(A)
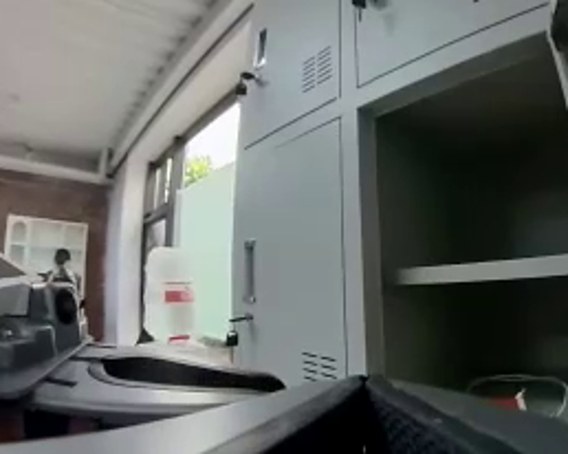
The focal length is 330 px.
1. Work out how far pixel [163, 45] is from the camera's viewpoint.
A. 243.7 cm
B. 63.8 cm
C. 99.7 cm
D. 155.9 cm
A
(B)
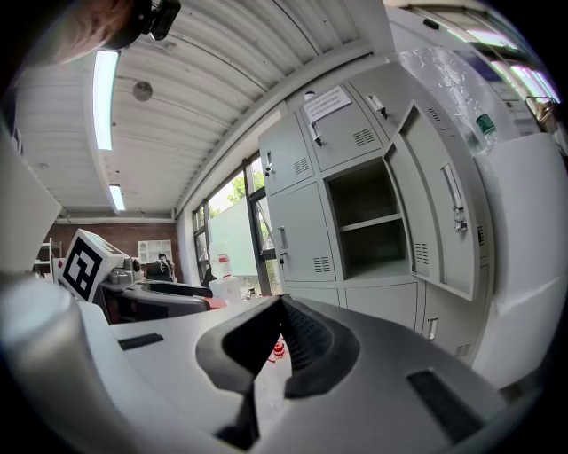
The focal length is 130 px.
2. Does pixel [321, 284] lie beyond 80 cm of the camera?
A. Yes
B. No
B
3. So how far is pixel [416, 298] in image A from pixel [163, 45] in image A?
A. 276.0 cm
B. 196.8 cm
A
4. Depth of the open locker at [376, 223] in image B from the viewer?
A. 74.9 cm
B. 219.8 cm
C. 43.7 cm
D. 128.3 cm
C
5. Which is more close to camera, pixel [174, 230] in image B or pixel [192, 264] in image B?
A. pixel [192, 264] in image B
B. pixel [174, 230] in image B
A
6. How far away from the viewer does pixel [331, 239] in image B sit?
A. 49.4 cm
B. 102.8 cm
A
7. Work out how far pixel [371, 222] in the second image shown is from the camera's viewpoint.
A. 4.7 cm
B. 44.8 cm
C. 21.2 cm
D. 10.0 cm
B
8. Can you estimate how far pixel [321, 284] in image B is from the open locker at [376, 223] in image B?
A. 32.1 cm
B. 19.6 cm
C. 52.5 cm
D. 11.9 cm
A
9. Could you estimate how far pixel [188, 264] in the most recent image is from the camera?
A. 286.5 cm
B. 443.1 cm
A
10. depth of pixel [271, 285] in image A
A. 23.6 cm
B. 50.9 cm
B
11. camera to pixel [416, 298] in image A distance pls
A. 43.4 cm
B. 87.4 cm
A
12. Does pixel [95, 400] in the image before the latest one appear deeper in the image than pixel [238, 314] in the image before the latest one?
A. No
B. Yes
A
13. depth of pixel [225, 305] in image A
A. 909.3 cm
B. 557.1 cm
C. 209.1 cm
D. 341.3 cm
C
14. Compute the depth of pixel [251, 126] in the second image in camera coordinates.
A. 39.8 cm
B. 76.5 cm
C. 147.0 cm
C
